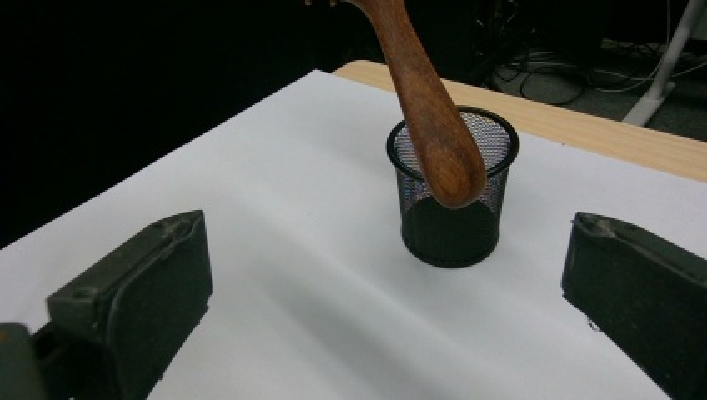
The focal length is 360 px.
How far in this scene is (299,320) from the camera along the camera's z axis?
283mm

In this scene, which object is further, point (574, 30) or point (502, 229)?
point (574, 30)

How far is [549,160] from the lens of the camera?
36.3 cm

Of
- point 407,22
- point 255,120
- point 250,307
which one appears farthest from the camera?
point 255,120

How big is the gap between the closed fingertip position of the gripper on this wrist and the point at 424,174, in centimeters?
6.0

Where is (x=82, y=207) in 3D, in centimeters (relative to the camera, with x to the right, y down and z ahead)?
(-32.6, 1.0, 43.3)

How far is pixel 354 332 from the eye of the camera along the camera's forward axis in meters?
0.268

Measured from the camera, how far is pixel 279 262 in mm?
327

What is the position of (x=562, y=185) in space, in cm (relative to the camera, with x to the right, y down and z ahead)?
(19.5, -1.3, 33.6)

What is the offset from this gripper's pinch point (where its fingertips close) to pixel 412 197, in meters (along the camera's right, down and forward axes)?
(0.033, -0.008, 0.144)

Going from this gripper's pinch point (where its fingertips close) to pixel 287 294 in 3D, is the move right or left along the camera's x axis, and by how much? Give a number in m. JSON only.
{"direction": "left", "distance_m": 0.063}

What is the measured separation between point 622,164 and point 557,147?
5.8cm

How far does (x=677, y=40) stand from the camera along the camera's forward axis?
1.217 m

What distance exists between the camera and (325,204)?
37.2 centimetres

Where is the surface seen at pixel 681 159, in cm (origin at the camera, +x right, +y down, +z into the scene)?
(32.9, -4.0, 36.1)

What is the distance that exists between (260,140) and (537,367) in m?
0.391

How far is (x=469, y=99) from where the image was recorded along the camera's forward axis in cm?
50.3

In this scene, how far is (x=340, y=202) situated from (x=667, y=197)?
28.7cm

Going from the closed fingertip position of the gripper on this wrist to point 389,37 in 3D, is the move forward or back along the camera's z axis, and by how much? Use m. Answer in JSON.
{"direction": "forward", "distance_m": 0.048}

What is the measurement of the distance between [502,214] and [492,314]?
100 mm

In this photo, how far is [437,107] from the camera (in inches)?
6.22

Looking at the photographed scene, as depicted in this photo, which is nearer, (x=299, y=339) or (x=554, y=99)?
(x=299, y=339)

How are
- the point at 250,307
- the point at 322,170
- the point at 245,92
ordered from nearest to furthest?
the point at 250,307, the point at 322,170, the point at 245,92

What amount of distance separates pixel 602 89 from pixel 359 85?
1455 mm

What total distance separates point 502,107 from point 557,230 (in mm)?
229

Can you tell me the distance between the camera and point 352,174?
0.399 metres

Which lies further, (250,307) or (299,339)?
(250,307)
